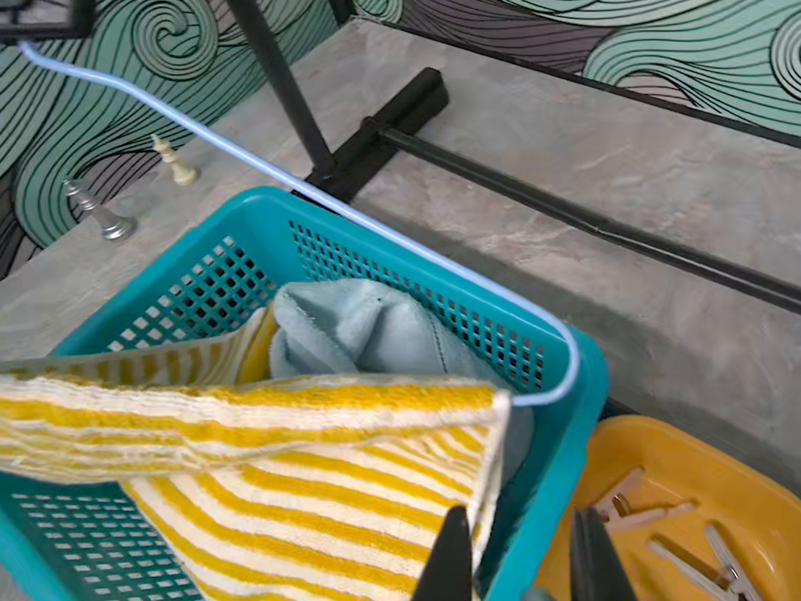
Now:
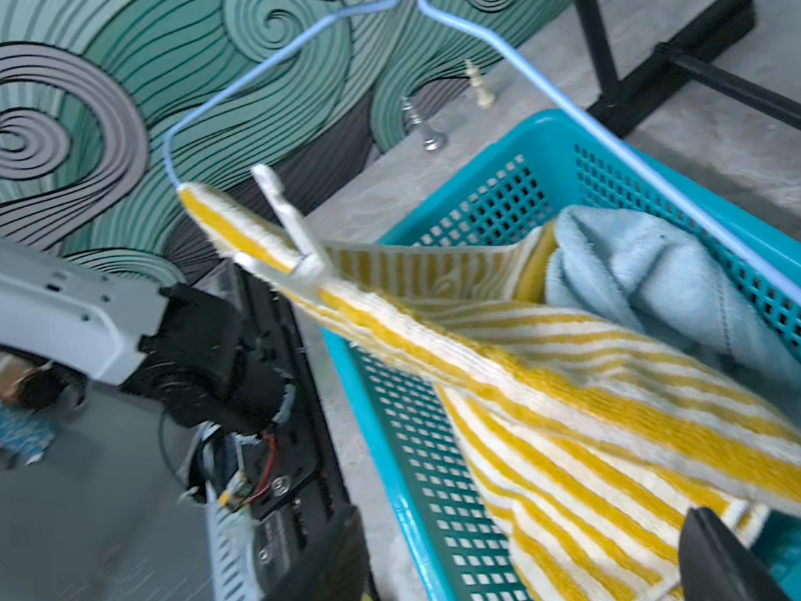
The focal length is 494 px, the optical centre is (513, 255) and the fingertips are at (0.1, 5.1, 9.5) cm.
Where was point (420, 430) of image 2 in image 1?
[132, 574]
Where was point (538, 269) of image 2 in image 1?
[260, 352]
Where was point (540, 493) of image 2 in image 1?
[288, 581]
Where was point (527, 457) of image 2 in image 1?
[269, 551]
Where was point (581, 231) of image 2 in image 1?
[301, 307]
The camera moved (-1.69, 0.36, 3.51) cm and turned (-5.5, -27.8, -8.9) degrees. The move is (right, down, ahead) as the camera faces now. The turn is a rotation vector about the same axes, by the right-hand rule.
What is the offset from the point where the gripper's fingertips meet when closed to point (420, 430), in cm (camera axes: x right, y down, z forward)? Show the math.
Match in image 1: (132, 574)
Lens distortion: small
With the camera's turn undone = (132, 574) rotated by (5.5, 27.8, 8.9) degrees = (407, 423)
Disparity in x = 407 - 420 = -13 px
Pixels from centre = 407 - 513 = -106 px
Depth = (focal length · move right - pixels from centre · move ahead) / disparity = (494 · (-1.69) - (-106) · 3.51) / (-13) = (-834.86 - (-372.06)) / (-13) = -462.8 / (-13) = 35.6 cm
Right of the camera ≈ -6.7 cm
Down from the camera ≈ 11.8 cm
Offset = (right, down, depth) - fingertips = (-6.7, 11.8, 35.6) - (0.1, 5.1, 9.5) = (-6.8, 6.7, 26.1) cm
Between the fingers? no
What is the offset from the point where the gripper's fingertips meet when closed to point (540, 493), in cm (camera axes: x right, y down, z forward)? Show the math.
Match in image 1: (288, 581)
Lens distortion: small
With the camera's turn undone = (288, 581) rotated by (5.5, 27.8, 8.9) degrees = (509, 472)
Disparity in x = 509 - 540 = -31 px
Pixels from centre = 509 - 513 = -4 px
Depth = (focal length · move right - pixels from centre · move ahead) / disparity = (494 · (-1.69) - (-4) · 3.51) / (-31) = (-834.86 - (-14.04)) / (-31) = -820.82 / (-31) = 26.5 cm
Right of the camera ≈ 1.4 cm
Down from the camera ≈ 11.9 cm
Offset = (right, down, depth) - fingertips = (1.4, 11.9, 26.5) - (0.1, 5.1, 9.5) = (1.3, 6.8, 17.0) cm
Between the fingers? no
